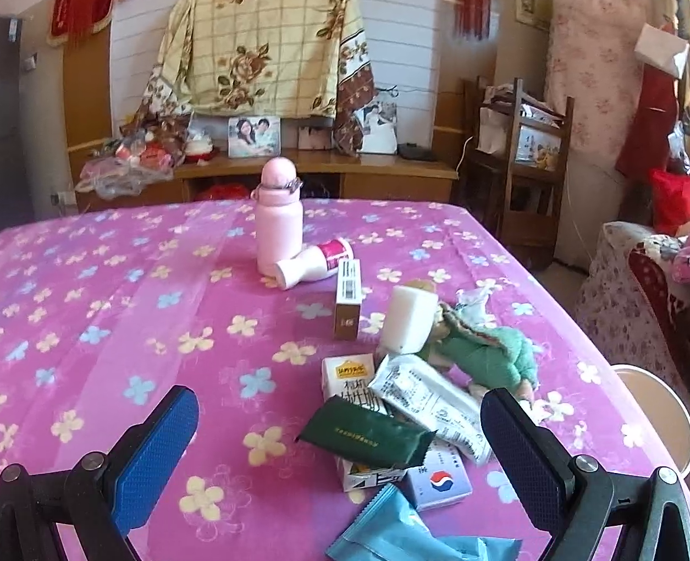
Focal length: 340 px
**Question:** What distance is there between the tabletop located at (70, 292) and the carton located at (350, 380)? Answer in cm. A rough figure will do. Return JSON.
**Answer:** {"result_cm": 48}

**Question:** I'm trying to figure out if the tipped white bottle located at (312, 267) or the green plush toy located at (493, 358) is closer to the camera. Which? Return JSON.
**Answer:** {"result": "green plush toy"}

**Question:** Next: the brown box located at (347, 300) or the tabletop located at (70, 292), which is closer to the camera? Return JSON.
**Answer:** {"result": "brown box"}

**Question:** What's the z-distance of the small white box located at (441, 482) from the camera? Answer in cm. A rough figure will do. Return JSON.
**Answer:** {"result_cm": 21}

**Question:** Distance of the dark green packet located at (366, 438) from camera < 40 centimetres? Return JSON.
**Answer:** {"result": true}

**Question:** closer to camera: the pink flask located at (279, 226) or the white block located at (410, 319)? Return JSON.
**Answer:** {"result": "white block"}

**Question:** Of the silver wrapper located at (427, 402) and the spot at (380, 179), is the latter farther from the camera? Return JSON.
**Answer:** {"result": true}

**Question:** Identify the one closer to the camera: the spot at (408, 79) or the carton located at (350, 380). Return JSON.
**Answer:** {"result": "carton located at (350, 380)"}

